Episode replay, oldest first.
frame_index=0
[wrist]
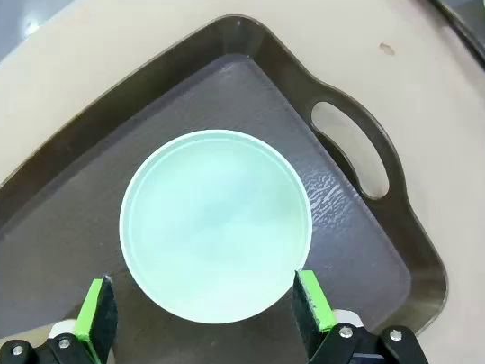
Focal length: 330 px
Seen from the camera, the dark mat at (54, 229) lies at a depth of 0.24m.
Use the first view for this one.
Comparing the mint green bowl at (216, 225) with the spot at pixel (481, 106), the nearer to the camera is the mint green bowl at (216, 225).
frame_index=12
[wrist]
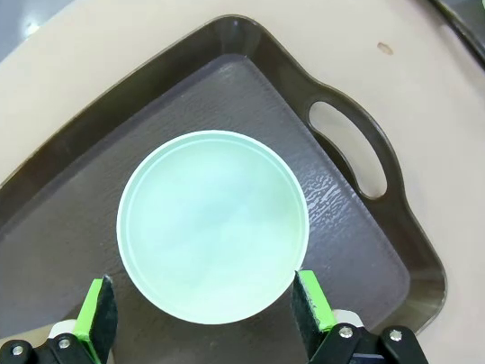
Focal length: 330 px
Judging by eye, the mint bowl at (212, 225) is 0.19m from the camera.
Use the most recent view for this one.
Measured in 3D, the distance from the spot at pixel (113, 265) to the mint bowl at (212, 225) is 0.10m.
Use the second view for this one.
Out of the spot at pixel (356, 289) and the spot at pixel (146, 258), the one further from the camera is the spot at pixel (356, 289).
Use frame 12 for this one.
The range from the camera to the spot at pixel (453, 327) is 0.23m.
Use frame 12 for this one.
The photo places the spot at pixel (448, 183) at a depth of 0.24m.
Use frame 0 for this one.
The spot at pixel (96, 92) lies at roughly 0.26m from the camera.
